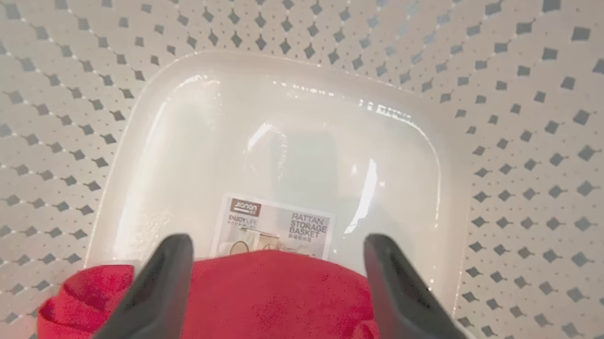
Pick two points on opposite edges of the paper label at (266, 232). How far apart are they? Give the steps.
Physical span ≈ 5.7 cm
Edges: (224, 223), (326, 246)
Apparent span = sqrt((326 - 224)^2 + (246 - 223)^2) = 105 px
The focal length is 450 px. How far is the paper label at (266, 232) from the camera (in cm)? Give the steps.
Distance = focal length * physical span / apparent span = 450 * 5.7 / 105 = 24.4 cm
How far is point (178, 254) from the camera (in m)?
0.099
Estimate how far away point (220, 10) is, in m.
0.198
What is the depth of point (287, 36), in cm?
21.1
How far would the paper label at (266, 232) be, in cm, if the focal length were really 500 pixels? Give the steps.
Distance = focal length * physical span / apparent span = 500 * 5.7 / 105 = 27.1 cm
